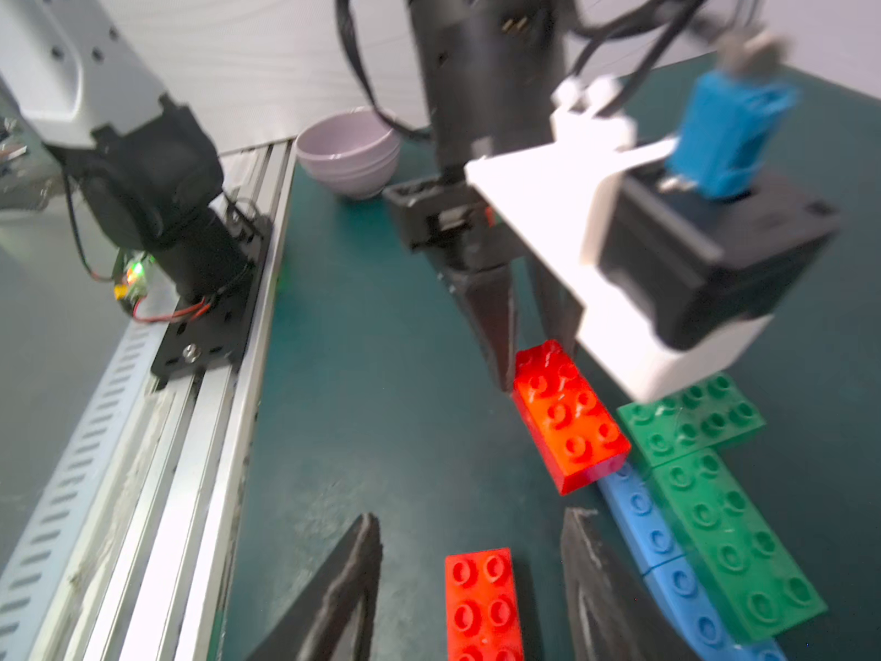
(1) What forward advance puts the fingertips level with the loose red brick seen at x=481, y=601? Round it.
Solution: 0.04 m along the approach axis.
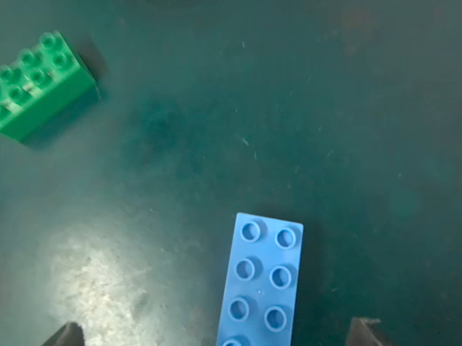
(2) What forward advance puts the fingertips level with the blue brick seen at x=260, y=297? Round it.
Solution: 0.03 m along the approach axis.
